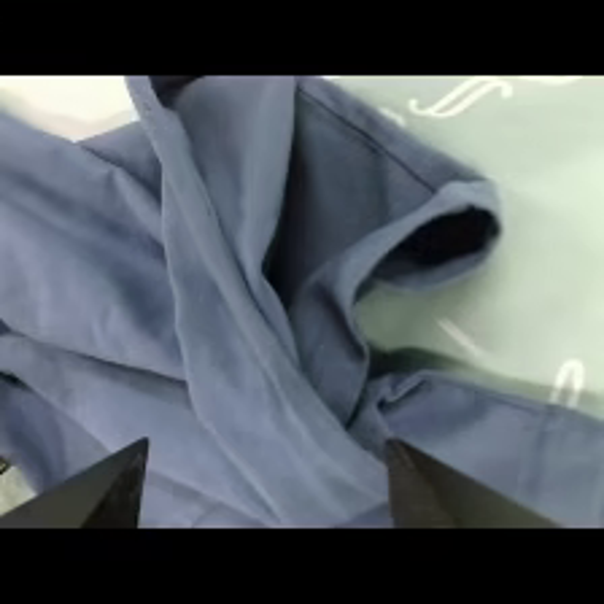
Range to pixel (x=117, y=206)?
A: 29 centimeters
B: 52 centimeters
A
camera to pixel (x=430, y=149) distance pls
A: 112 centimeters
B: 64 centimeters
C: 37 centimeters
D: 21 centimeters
D
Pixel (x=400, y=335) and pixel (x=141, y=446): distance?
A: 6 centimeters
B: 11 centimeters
B
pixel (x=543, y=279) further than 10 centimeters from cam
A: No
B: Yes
B
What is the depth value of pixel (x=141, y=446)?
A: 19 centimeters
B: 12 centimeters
A
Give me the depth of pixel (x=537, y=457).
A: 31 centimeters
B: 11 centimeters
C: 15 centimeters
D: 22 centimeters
D
